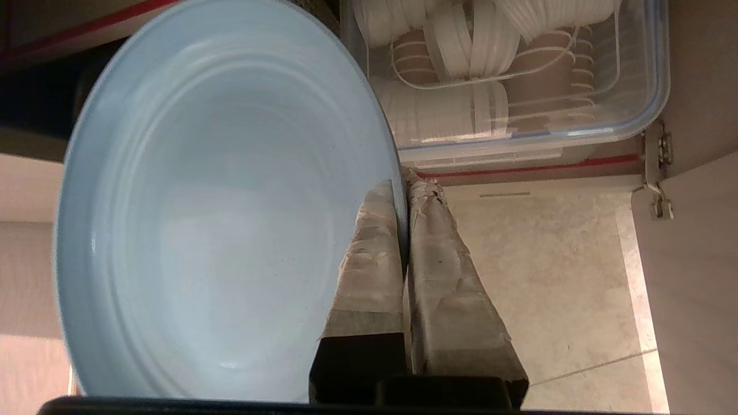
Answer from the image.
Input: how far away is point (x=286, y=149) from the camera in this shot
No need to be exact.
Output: 17cm
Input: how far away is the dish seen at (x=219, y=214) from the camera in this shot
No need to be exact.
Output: 19cm
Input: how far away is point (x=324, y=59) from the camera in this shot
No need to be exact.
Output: 15cm
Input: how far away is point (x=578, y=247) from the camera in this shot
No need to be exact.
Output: 58cm
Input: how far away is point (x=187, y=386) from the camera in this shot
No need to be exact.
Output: 19cm
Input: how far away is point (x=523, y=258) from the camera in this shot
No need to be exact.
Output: 61cm
